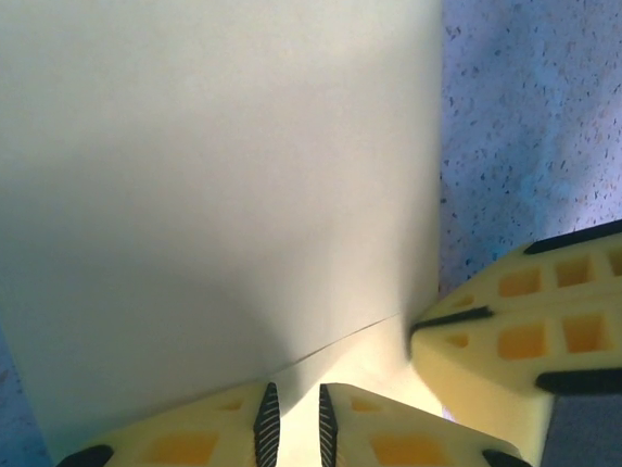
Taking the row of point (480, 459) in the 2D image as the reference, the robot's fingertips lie above it.
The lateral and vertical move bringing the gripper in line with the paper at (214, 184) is 2 centimeters left and 5 centimeters up.
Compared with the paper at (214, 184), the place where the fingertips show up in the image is lower.
